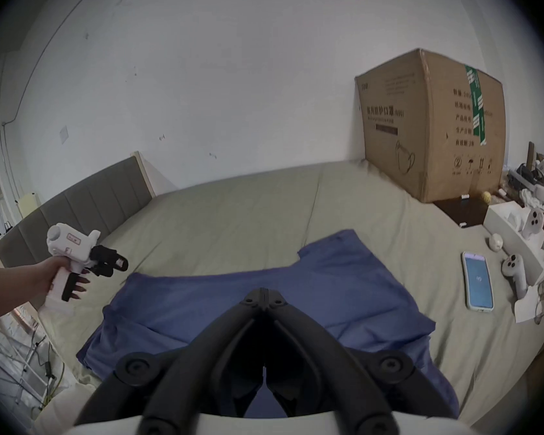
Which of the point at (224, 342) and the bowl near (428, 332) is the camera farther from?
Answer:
The camera can't see the bowl from here.
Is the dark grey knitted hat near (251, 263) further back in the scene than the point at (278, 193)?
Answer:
I can't tell, because I don't see any dark grey knitted hat.
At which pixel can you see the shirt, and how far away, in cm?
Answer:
(186, 294), 35.0 cm
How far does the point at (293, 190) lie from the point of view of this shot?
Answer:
74.6 cm
